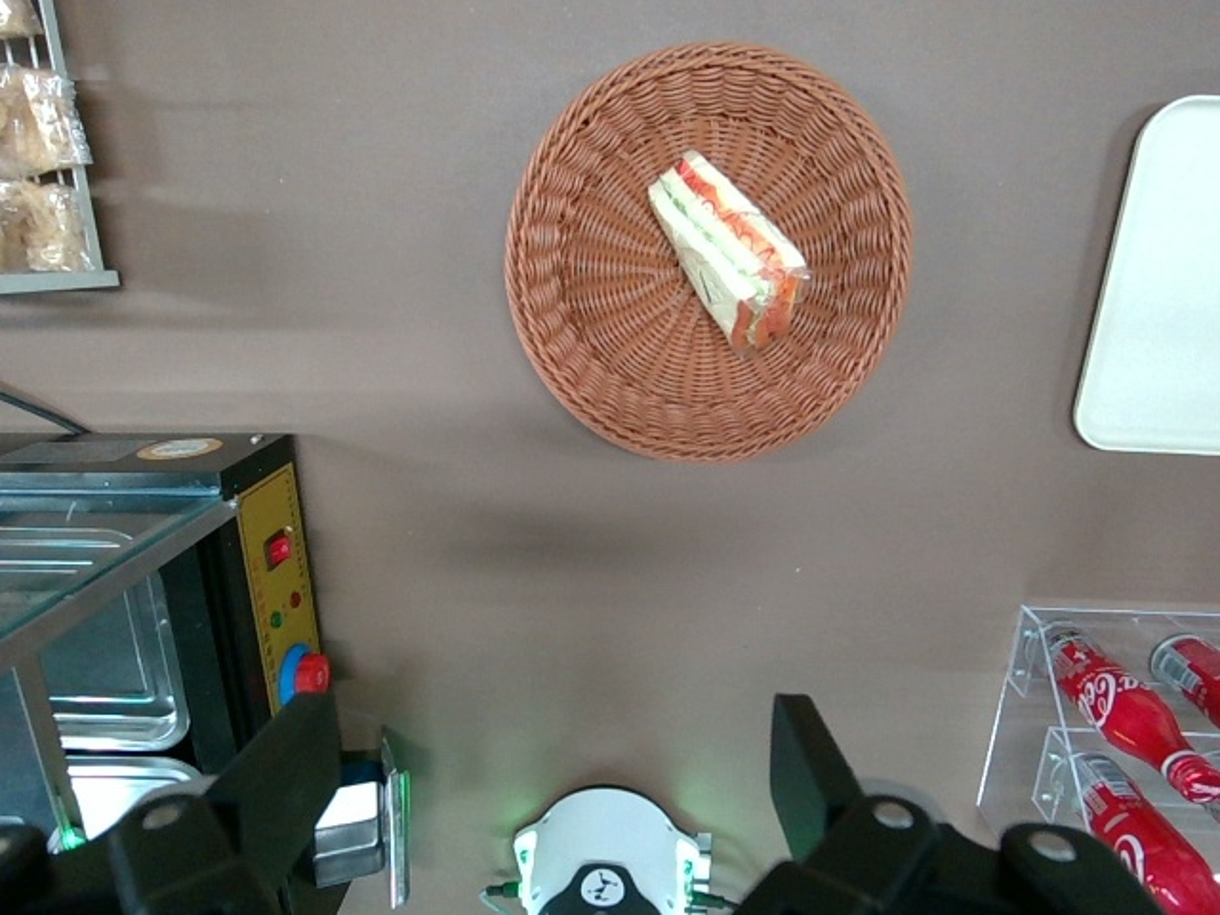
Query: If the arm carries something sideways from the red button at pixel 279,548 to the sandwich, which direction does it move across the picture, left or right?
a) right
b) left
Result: a
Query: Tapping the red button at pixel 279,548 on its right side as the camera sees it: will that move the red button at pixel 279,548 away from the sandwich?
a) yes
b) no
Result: a
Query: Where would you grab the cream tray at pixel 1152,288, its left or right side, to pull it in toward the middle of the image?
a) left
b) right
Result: a
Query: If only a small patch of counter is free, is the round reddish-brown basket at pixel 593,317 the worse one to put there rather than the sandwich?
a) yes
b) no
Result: a
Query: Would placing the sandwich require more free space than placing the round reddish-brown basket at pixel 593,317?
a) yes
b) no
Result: b
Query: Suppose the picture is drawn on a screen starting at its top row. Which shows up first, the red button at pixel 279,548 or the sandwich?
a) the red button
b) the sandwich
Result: b
